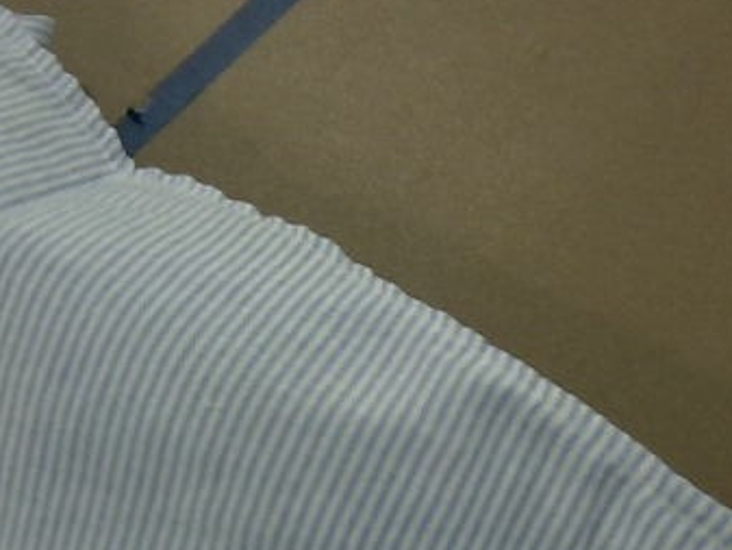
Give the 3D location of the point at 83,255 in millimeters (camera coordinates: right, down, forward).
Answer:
(-50, -3, 183)

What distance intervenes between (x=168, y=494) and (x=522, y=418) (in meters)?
0.062

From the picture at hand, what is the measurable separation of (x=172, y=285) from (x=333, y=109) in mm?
57

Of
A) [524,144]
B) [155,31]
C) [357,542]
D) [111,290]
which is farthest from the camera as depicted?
[155,31]

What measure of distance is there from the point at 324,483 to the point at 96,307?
0.052 m

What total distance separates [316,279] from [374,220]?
0.028 meters

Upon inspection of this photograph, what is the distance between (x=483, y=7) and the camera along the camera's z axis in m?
0.215

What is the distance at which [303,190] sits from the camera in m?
0.207

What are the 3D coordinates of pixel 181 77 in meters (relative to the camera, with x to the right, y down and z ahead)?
(-0.040, -0.043, 0.228)

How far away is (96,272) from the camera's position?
18.1 cm

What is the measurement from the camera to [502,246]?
0.192 meters

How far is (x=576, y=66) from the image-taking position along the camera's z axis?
0.204 metres

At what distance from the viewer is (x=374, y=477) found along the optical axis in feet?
0.519

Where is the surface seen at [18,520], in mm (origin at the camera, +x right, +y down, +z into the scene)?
(-62, 44, 179)

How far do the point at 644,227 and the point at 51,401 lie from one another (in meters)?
0.112

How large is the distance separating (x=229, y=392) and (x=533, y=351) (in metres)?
0.055

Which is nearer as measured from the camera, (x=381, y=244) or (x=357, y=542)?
(x=357, y=542)

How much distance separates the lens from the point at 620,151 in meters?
0.194

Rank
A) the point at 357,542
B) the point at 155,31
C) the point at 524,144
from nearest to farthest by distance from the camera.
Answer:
the point at 357,542 < the point at 524,144 < the point at 155,31

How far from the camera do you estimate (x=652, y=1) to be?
206mm

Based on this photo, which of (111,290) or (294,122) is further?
(294,122)

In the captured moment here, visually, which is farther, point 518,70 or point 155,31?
point 155,31

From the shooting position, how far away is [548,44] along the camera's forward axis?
208mm
